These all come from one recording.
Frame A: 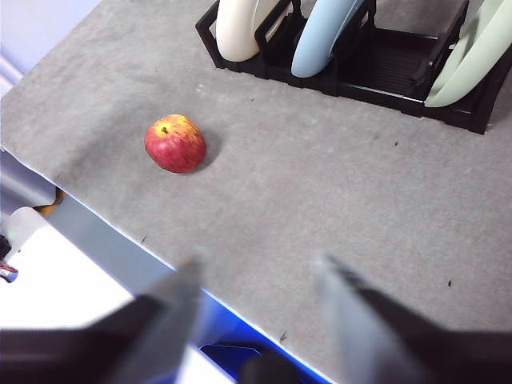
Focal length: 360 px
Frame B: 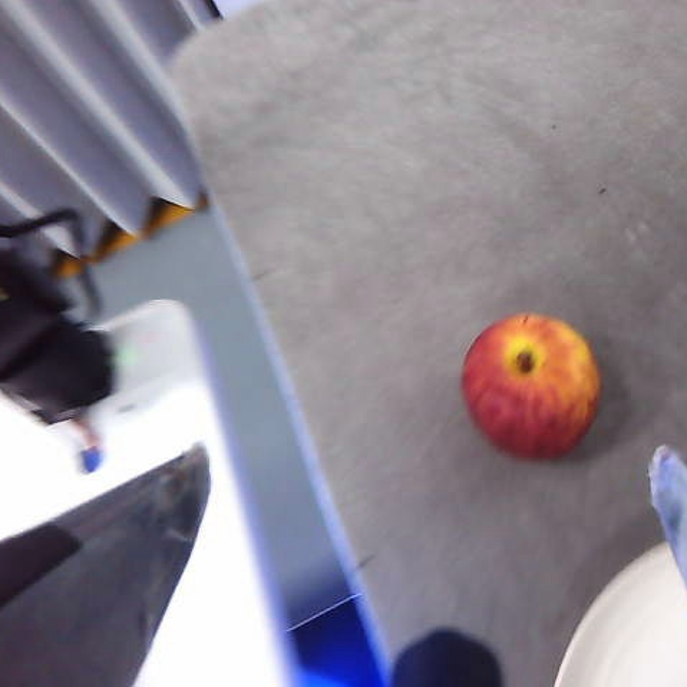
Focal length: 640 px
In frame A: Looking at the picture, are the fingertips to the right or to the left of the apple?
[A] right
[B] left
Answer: [A] right
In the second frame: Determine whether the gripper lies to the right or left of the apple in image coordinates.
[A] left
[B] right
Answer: [A] left
